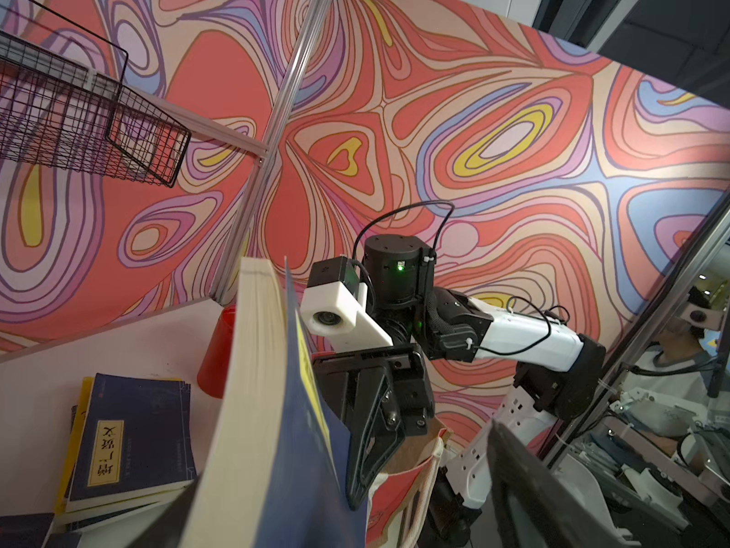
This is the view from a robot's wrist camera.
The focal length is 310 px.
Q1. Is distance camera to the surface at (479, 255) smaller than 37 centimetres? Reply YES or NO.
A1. NO

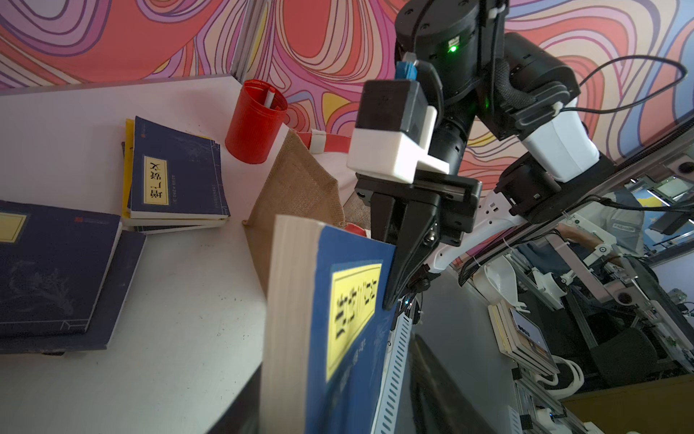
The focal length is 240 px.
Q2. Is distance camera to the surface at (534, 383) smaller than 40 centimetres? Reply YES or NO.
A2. NO

